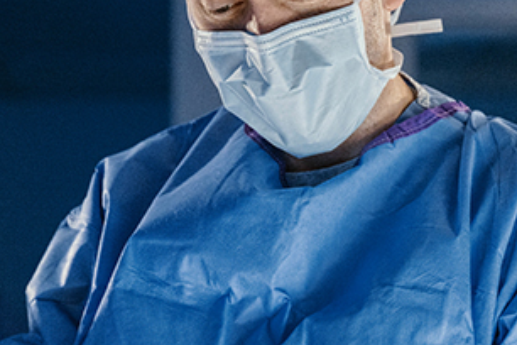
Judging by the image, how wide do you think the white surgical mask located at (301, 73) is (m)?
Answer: 0.14 m
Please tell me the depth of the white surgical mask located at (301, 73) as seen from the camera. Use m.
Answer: 1.31 m
